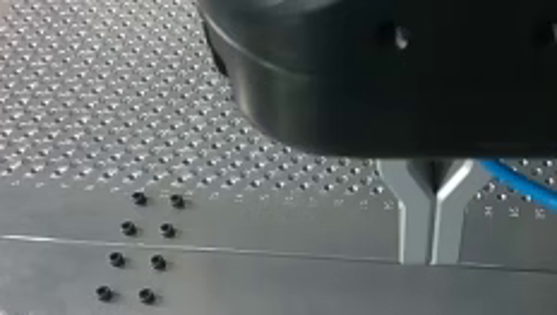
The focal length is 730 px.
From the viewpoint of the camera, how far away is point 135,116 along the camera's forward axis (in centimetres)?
66.7

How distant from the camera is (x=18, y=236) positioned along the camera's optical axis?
580 millimetres

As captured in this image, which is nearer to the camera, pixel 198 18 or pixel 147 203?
pixel 147 203

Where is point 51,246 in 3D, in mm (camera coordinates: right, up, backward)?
(-168, -68, -571)

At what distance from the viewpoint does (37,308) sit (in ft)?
1.745

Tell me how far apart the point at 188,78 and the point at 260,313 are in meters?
0.270

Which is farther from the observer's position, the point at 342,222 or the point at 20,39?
the point at 20,39

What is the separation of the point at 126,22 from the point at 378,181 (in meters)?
0.324

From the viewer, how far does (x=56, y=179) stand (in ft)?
2.034

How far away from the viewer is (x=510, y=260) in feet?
1.716

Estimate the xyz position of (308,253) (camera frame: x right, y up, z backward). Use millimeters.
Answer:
(22, -72, -545)

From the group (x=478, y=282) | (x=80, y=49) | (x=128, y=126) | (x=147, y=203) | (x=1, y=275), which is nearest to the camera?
(x=478, y=282)

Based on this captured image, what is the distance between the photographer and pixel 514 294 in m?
0.501

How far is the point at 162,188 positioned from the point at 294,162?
10.8cm

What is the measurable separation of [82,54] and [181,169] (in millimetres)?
190

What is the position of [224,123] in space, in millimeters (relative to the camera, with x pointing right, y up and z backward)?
(-46, 29, -652)

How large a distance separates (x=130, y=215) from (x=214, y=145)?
0.312ft

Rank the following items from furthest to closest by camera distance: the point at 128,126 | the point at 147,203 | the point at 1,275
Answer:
the point at 128,126
the point at 147,203
the point at 1,275

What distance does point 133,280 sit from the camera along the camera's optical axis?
541 mm

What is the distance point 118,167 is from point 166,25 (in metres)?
0.193

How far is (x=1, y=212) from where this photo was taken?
0.599m

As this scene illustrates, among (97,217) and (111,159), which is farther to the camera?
(111,159)

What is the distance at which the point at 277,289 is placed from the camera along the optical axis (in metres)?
0.524
